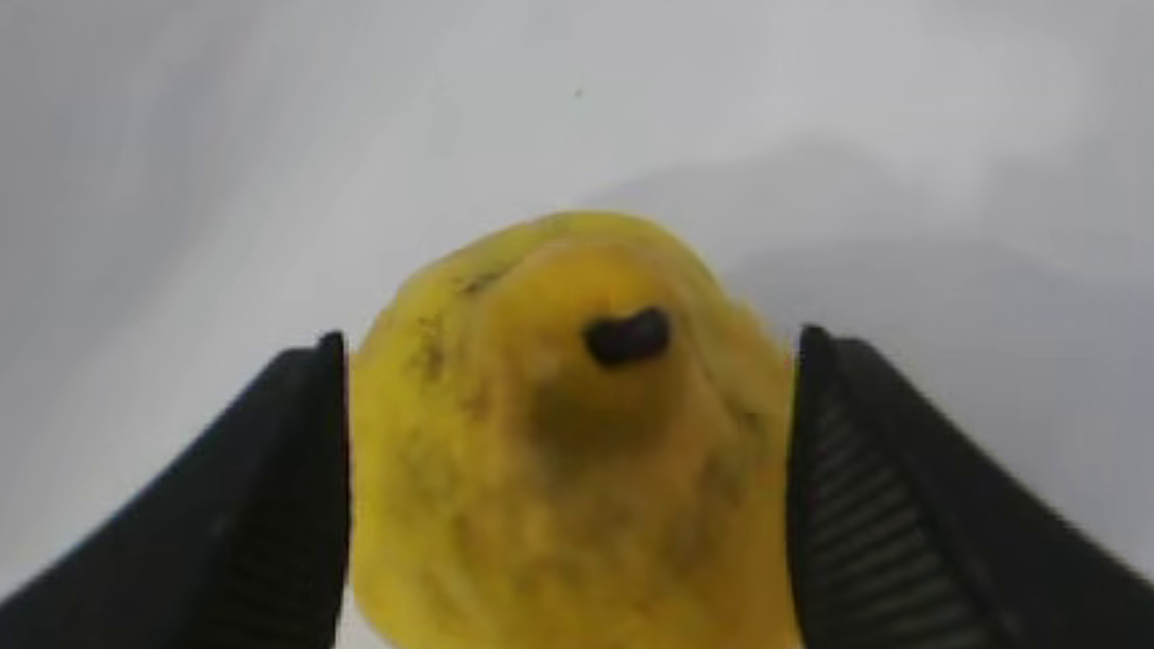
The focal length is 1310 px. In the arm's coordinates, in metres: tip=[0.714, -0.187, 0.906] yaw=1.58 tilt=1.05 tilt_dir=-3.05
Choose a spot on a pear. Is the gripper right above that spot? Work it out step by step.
Pear: at (575, 494)
Spot straight below the gripper: (603, 552)
Gap right in the picture ≈ -0.002 m
Gap up in the picture ≈ 0.004 m
Picture right, in the arm's axes = (cos(yaw), sin(yaw)) = (cos(1.58), sin(1.58)) = (-0.009, 1.000)
Picture up, in the arm's axes = (-sin(yaw), cos(yaw)) = (-1.000, -0.009)
Move = gap right · picture right + gap up · picture up = -0.002 · (-0.009, 1.000) + 0.004 · (-1.000, -0.009) = (-0.004, -0.002) m
Goal = tip + move = (0.714, -0.187) + (-0.004, -0.002) = (0.710, -0.189) m
Distance to move = √((-0.004)² + (-0.002)²) = 0.004 m
Lined up (within 0.02 m)? 0.004 < 0.02, so yes
